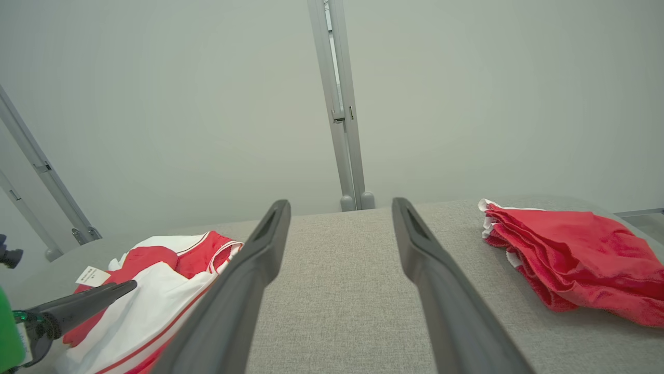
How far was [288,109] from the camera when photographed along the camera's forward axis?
69.6 cm

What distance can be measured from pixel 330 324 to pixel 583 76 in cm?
82.8

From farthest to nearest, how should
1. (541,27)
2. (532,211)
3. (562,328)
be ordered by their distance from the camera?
(541,27), (532,211), (562,328)

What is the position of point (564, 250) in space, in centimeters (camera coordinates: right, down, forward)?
(21.2, 5.7, 22.2)

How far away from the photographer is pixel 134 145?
2.550 ft

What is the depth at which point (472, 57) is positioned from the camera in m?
0.61

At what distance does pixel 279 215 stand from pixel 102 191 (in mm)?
1092

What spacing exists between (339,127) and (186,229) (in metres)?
0.45

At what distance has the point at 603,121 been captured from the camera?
642 millimetres

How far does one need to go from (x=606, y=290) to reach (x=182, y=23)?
0.89 metres

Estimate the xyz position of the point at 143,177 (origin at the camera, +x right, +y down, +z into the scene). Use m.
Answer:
(-0.614, -0.031, 0.828)

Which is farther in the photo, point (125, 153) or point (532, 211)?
point (125, 153)

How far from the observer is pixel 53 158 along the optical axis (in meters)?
0.82

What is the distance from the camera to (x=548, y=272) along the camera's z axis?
22.7 centimetres

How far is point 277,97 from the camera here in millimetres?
685

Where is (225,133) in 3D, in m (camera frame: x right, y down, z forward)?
(-0.304, -0.155, 0.740)

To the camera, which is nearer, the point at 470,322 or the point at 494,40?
the point at 470,322

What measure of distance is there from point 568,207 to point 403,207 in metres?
0.47

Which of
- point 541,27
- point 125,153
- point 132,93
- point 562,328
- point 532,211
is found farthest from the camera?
point 125,153

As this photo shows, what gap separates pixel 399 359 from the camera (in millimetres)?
227

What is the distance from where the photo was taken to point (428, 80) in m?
0.64

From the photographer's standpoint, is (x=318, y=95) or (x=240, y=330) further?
(x=318, y=95)

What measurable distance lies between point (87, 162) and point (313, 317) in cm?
98.2
